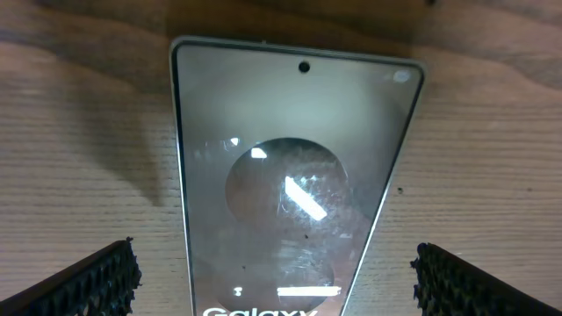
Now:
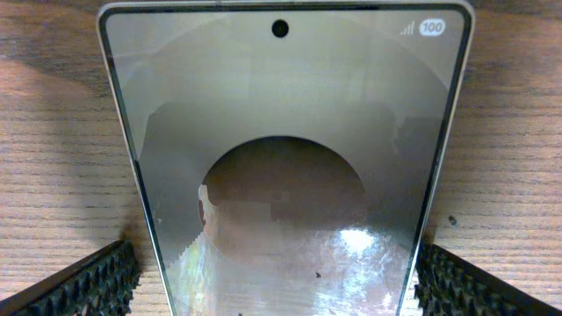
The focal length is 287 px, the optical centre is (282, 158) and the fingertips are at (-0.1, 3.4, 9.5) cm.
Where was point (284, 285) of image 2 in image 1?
[280, 244]
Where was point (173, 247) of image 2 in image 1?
[201, 215]
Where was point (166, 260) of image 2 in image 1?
[192, 223]
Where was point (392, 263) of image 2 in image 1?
[359, 229]
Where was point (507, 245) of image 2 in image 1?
[435, 208]
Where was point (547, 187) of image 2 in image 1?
[463, 167]
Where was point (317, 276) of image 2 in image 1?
[305, 238]
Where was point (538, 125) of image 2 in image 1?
[458, 125]
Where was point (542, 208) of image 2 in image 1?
[458, 182]
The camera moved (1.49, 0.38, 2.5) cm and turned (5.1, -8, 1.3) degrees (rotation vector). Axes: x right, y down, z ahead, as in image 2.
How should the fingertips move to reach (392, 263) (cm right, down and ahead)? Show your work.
Match in image 1: (359, 229)
Lens distortion: small, but the parallax is too slight for a reliable depth
Estimated depth ≈ 9.4 cm
Right of the camera = (x − centre x) × depth ÷ focal length = (392 − 282) × 9.4 ÷ 287 = 3.6 cm
Down from the camera = (y − centre y) × depth ÷ focal length = (263 − 158) × 9.4 ÷ 287 = 3.4 cm
From the fingertips = (right, down, depth) − fingertips = (3.6, 3.4, 9.4) − (-0.1, 3.4, 9.5) = (3.7, 0.0, -0.1) cm
Would closing now pinch that exact spot? maybe
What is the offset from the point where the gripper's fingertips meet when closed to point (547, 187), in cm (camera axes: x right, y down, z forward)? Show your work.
Match in image 1: (463, 167)
Lens distortion: small
Corrected for the turn = (463, 167) rotated by (-5.1, 8, -1.3) degrees = (527, 190)
Parallax in x = 527 − 547 = -20 px
Pixels from centre = 527 − 282 = 245 px
Depth = (focal length × move right − pixels from centre × move ahead) ÷ parallax = (287 × 1.49 − 245 × 2.5) ÷ (-20) = (427.63 − 612.5) ÷ (-20) = -184.87 ÷ (-20) = 9.2 cm
Right of the camera = (x − centre x) × depth ÷ focal length = (547 − 282) × 9.2 ÷ 287 = 8.5 cm
Down from the camera = (y − centre y) × depth ÷ focal length = (187 − 158) × 9.2 ÷ 287 = 0.9 cm
From the fingertips = (right, down, depth) − fingertips = (8.5, 0.9, 9.2) − (-0.1, 3.4, 9.5) = (8.6, -2.5, -0.3) cm
Would closing now pinch that exact spot? no
